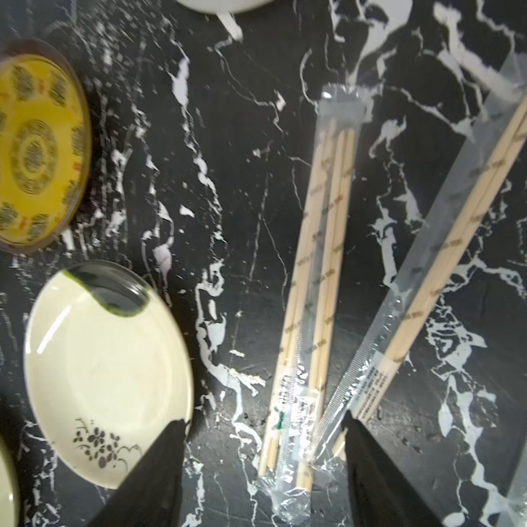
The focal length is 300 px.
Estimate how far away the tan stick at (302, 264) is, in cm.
16.7
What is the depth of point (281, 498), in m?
0.181
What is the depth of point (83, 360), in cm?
22.4
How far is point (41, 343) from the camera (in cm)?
22.7
